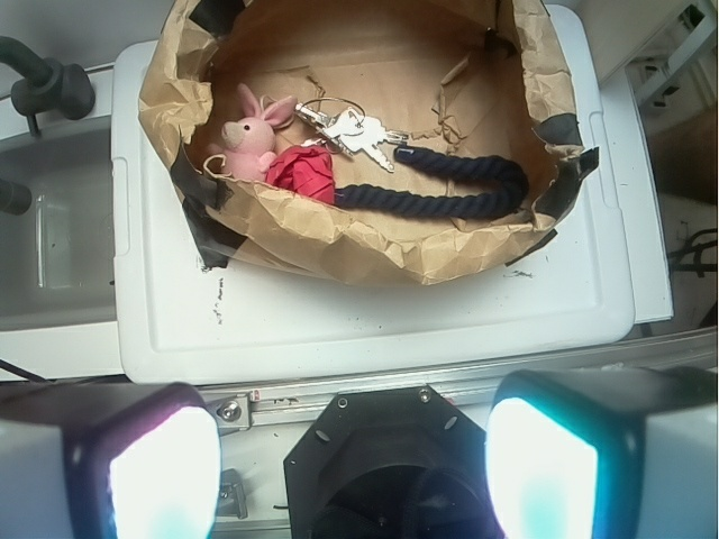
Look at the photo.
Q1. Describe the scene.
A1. An open, crumpled brown paper bag with black tape on its edges sits on a white plastic surface. Inside it are a plush toy with long ears, a bunch of keys, a red folded item and a dark twisted rope. A grey basin with a tap is on the left, and two glowing gripper parts show at the bottom.

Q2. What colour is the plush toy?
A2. Pink.

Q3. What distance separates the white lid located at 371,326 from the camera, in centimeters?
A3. ~29.7 cm

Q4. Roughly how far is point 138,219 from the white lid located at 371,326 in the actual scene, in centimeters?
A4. ~21.5 cm

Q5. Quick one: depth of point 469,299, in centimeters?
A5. ~29.7 cm

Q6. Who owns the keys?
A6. The photo can't tell me who owns the keys.

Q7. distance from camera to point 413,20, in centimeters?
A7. ~29.0 cm

